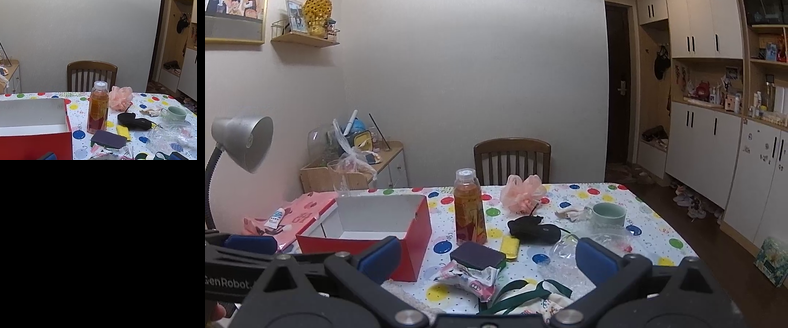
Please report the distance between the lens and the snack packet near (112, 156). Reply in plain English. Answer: Somewhere near 43 centimeters.
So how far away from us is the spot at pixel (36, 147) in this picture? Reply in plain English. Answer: Close to 41 centimeters.
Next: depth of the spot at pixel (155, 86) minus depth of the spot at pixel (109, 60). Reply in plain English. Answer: Depth difference is 163 centimeters.
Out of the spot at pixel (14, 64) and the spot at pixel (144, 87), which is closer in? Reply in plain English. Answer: I'd say the spot at pixel (14, 64).
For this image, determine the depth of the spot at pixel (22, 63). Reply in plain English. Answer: Somewhere near 141 centimeters.
